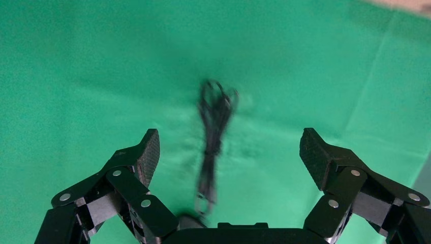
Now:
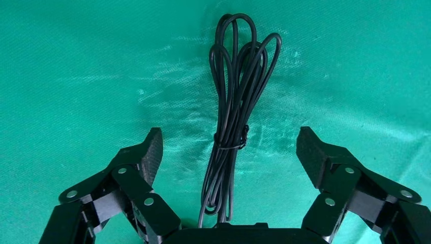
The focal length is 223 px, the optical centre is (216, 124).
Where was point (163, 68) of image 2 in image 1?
[169, 132]
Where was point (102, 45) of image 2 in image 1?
[134, 122]
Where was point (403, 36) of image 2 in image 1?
[308, 101]
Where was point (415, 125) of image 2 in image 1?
hidden
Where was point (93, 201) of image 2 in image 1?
on the gripper
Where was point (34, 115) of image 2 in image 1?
[91, 166]
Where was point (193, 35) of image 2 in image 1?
[186, 112]
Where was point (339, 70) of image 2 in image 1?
[275, 123]
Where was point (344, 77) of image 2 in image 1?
[279, 126]
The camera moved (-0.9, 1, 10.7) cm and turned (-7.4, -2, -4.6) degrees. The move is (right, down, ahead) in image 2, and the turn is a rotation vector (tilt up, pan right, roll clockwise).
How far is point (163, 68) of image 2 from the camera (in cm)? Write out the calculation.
Match in image 1: (169, 132)
Lens distortion: small
Without the rotation = (169, 132) rotated by (7.4, 2, 4.6) degrees = (178, 100)
Shift in y = 100 - 68 = 32 px
Pixels from centre = 100 - 124 = -24 px
Depth = (focal length × move down - pixels from centre × move ahead) / shift = (223 × 1 - (-24) × 10.7) / 32 = (223 - (-256.8)) / 32 = 479.8 / 32 = 15.0 cm
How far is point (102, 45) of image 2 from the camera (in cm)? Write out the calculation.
Match in image 1: (134, 122)
Lens distortion: small
Without the rotation = (134, 122) rotated by (7.4, 2, 4.6) degrees = (143, 87)
Shift in y = 87 - 45 = 42 px
Pixels from centre = 87 - 124 = -37 px
Depth = (focal length × move down - pixels from centre × move ahead) / shift = (223 × 1 - (-37) × 10.7) / 42 = (223 - (-395.9)) / 42 = 618.9 / 42 = 14.7 cm
